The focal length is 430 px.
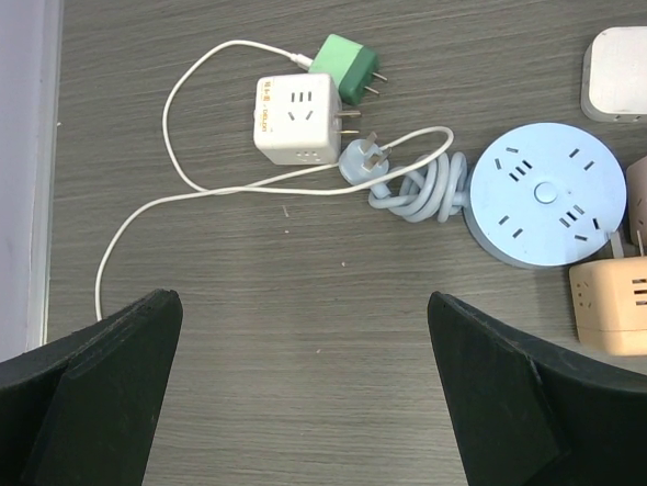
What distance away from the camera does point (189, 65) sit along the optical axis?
403 millimetres

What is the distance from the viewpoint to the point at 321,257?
0.354 m

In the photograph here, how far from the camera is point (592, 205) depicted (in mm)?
289

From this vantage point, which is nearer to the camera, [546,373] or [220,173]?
[546,373]

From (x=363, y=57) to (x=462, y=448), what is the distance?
300 mm

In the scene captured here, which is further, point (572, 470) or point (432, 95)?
point (432, 95)

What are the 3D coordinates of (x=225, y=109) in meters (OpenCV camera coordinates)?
(-0.089, -0.121, 0.389)

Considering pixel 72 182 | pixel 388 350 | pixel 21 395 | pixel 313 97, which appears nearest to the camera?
pixel 21 395

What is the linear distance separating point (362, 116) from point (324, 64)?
0.052m

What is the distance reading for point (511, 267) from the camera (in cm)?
32.3

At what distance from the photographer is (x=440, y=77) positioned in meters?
0.351

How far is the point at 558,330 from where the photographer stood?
1.019 ft

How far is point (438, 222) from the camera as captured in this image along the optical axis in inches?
13.28

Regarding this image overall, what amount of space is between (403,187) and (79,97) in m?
0.337

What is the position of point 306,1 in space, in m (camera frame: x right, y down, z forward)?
(-0.015, -0.216, 0.385)

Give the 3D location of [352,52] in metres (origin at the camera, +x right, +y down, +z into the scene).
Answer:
(0.023, -0.151, 0.341)

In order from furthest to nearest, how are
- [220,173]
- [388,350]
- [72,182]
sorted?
[72,182], [220,173], [388,350]

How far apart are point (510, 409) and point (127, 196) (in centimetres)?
39.0

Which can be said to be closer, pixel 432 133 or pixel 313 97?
pixel 313 97

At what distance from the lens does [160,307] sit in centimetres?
12.8

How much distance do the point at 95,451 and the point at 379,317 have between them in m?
0.266

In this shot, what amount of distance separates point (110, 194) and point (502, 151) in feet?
1.130

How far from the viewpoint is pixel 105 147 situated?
41.2cm
